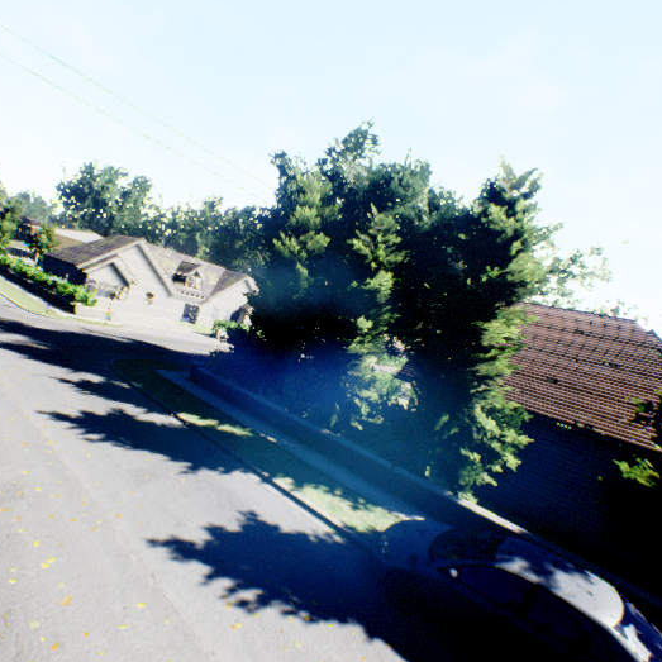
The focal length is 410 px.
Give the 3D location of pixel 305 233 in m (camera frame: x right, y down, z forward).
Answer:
(-1.18, -4.39, 18.14)

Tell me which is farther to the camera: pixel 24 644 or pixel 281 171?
pixel 281 171

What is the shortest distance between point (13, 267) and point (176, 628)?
49.2m

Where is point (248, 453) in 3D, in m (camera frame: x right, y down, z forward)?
(-2.50, 3.68, 12.04)

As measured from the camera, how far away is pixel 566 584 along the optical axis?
6489 millimetres

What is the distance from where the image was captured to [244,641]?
18.2 ft

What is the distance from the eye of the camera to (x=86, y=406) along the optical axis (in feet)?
39.9

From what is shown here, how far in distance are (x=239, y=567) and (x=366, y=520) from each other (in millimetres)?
3911

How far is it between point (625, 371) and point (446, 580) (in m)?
11.9

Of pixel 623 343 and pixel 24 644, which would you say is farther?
pixel 623 343

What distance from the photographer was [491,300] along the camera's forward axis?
12377 mm

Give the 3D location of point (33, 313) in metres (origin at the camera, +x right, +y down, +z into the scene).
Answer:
(-19.29, -1.16, 25.00)

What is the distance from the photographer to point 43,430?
32.0 ft

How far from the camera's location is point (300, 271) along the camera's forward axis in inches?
686

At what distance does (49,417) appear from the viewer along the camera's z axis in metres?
10.7

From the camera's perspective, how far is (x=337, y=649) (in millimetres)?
5915

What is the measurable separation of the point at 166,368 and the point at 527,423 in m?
16.0

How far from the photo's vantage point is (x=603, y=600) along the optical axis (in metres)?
6.34

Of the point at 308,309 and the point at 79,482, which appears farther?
the point at 308,309

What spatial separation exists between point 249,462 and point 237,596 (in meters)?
5.18

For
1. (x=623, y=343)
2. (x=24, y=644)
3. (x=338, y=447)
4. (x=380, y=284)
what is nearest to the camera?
(x=24, y=644)

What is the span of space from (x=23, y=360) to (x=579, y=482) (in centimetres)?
1999

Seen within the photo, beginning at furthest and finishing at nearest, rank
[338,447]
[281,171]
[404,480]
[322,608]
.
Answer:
[281,171] > [338,447] > [404,480] > [322,608]
